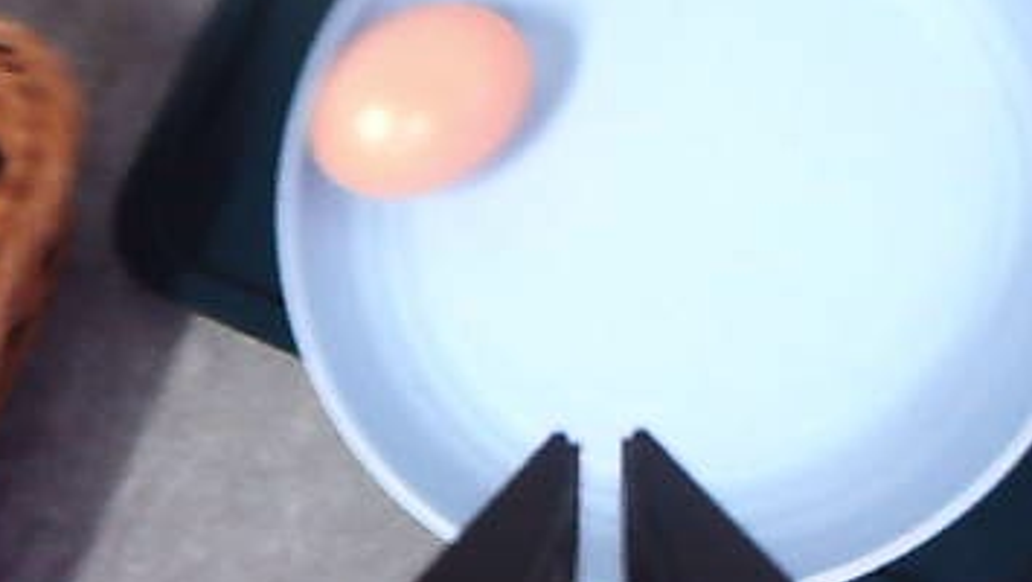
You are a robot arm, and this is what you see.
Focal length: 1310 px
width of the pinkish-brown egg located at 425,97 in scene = 53 mm.
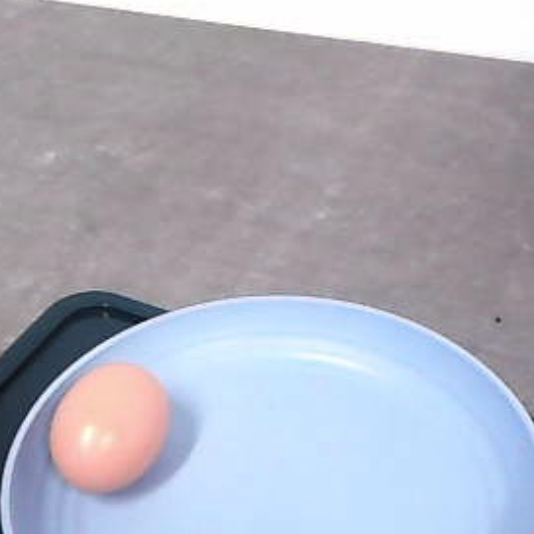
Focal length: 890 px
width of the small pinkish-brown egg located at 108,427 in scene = 52 mm.
